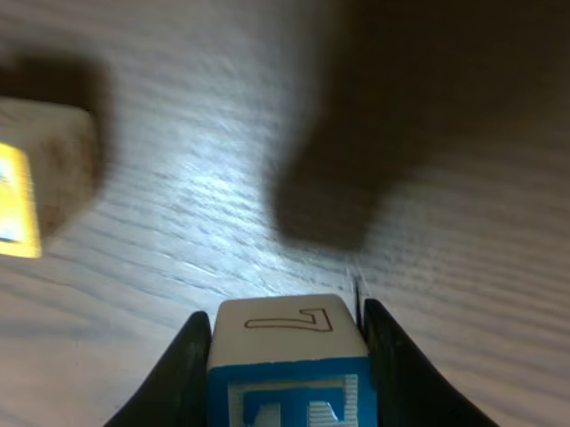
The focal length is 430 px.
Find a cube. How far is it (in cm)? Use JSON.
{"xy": [288, 362], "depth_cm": 7.5}
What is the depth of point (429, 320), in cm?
12.9
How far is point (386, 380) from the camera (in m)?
0.07
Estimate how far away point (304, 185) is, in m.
0.12
